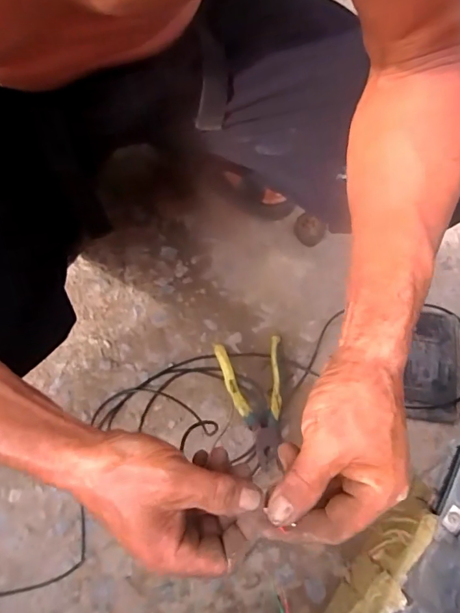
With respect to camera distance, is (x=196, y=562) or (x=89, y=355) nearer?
(x=196, y=562)

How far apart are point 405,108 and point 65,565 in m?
0.671

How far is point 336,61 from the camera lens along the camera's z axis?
42.3 centimetres

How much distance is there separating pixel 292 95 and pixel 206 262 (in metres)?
0.335

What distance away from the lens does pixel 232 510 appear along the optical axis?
282mm

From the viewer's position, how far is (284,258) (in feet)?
2.418

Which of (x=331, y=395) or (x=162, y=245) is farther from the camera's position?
(x=162, y=245)

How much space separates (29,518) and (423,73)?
69.6 cm

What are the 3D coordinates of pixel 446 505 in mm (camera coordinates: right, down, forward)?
(160, 147, 324)

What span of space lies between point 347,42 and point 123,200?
1.442ft

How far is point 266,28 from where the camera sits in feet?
1.423

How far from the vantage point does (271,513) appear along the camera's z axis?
274 mm

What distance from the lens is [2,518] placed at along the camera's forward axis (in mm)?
616

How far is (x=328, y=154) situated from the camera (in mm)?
430

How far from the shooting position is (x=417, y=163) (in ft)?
1.018

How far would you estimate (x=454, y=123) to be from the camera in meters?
0.307

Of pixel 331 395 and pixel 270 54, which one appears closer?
pixel 331 395

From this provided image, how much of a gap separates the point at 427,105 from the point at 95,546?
0.646m

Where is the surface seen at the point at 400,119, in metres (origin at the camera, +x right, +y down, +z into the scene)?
(0.123, -0.135, 0.316)

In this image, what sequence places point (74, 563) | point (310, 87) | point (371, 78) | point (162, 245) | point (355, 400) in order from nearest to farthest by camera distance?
point (355, 400) < point (371, 78) < point (310, 87) < point (74, 563) < point (162, 245)

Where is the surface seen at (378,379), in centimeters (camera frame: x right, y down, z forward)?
(9.2, 4.5, 27.2)

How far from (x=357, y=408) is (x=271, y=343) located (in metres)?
0.408

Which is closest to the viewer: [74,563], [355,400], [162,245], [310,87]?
[355,400]
